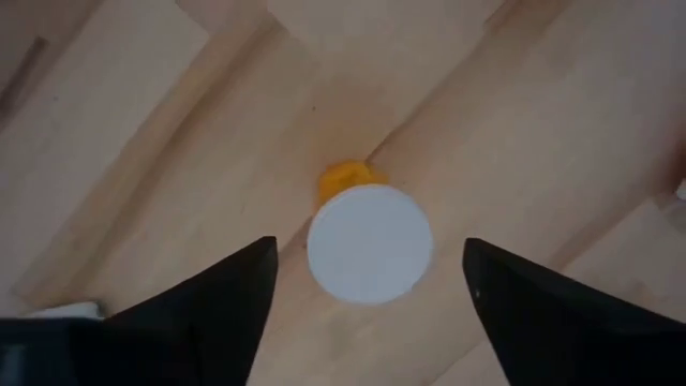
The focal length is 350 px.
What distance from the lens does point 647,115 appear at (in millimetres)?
186

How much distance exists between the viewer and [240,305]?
0.248 feet

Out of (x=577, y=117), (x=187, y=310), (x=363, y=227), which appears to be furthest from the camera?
(x=577, y=117)

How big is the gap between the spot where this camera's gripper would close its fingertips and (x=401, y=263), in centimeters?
1.7

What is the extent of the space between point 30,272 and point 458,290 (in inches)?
9.36

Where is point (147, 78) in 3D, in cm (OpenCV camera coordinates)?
(-9.2, -5.5, 16.0)

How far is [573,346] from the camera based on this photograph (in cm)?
6.4

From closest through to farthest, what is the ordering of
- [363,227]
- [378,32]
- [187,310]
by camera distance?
[187,310]
[363,227]
[378,32]

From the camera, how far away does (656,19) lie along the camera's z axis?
0.562ft

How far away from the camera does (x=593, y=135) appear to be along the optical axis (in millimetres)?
187

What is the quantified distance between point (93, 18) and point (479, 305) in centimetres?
19.2

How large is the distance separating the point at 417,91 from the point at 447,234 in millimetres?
81

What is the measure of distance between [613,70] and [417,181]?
0.12 meters

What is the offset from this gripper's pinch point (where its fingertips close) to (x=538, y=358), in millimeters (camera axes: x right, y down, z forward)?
(32, 16, -35)

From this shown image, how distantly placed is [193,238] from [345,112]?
0.343ft

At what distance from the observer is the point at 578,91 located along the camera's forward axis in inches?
7.04

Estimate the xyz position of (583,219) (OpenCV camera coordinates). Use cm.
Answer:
(14.0, 1.3, 20.2)

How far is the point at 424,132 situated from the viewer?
0.18m

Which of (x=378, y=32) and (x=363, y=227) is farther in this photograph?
(x=378, y=32)

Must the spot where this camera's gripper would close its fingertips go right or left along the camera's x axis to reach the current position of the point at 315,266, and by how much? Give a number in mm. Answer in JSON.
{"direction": "left", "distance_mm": 21}

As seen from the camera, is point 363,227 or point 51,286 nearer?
point 363,227

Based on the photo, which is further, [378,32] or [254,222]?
[254,222]

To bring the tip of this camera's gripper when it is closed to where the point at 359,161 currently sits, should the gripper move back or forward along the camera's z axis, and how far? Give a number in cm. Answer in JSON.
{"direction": "forward", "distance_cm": 7.0}

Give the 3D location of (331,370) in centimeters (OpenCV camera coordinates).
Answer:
(-0.9, 11.1, 21.9)

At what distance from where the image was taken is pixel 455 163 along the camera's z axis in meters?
0.18

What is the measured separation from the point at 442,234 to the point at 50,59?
209 mm

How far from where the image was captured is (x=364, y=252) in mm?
122
